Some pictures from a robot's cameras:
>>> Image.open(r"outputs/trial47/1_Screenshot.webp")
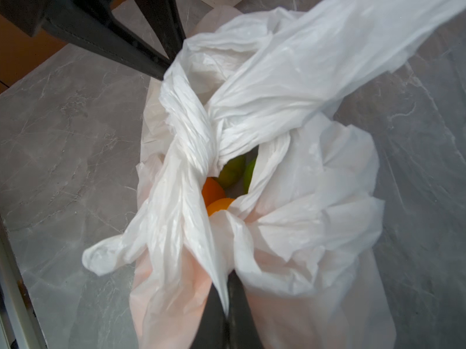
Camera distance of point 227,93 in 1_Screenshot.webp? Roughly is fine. ~8cm
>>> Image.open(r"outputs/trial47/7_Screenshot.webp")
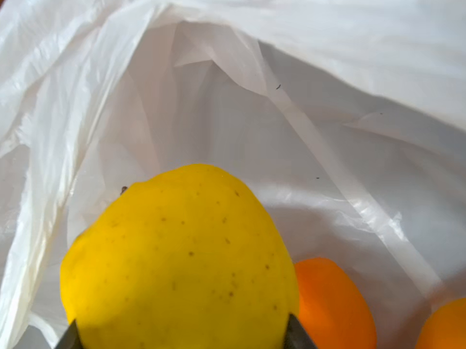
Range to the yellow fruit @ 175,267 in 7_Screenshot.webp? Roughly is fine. ~8cm
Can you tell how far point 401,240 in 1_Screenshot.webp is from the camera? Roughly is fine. ~20cm
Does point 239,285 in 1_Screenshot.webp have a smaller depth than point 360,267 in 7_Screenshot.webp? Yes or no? yes
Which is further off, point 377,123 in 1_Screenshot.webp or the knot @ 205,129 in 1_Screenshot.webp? point 377,123 in 1_Screenshot.webp
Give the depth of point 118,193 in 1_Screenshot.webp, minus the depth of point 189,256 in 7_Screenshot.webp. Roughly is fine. 17cm
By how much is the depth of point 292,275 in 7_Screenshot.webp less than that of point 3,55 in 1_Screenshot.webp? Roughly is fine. 28cm
